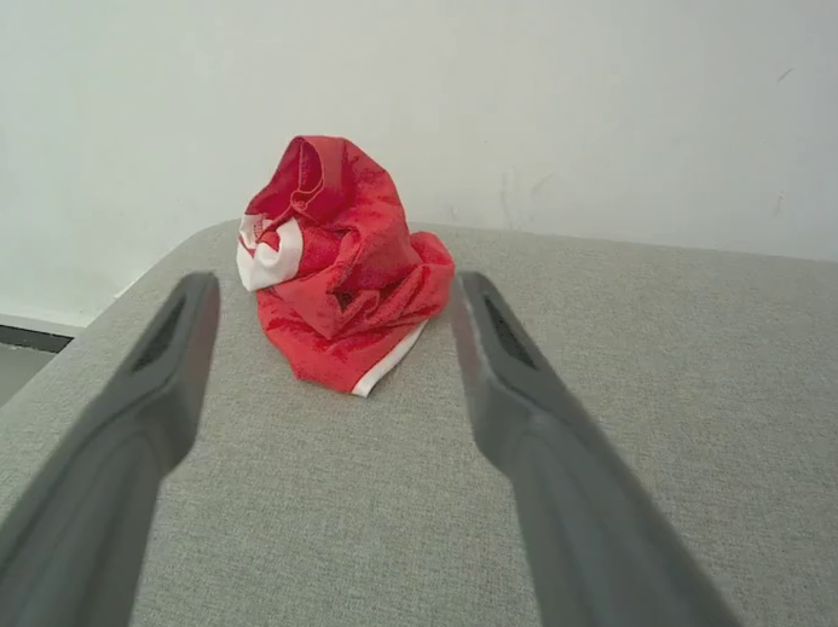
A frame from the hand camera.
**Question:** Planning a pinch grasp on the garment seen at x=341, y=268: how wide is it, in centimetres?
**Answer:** The garment seen at x=341, y=268: about 13.9 cm.

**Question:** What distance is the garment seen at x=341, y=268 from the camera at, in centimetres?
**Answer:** 32.4 cm, roughly.

